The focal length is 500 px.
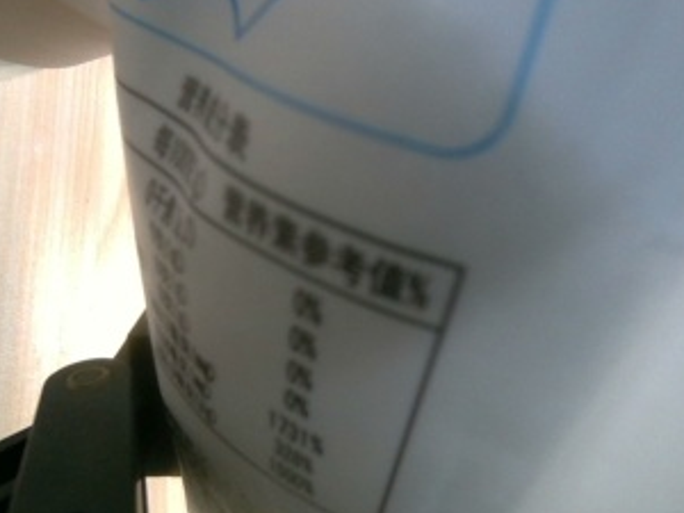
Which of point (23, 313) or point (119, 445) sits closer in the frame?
point (119, 445)

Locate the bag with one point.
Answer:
[452,242]

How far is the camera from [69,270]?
169 millimetres

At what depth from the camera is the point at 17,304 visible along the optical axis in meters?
0.145

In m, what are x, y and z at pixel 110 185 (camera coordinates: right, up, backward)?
(-0.096, 0.029, -0.196)

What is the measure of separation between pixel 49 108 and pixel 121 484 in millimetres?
155

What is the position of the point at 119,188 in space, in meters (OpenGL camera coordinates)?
(-0.095, 0.029, -0.203)

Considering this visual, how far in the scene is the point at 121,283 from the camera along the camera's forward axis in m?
0.199

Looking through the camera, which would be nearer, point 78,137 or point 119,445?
point 119,445

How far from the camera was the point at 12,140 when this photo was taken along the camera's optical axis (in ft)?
0.486

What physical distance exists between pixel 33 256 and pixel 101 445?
117mm

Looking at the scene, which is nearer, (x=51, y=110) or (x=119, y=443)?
(x=119, y=443)

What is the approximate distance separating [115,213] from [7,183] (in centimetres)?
5.4

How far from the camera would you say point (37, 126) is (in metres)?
0.160

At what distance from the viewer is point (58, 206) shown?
0.545 ft

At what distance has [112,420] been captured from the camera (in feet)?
0.218

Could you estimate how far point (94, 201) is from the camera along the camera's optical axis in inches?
7.31
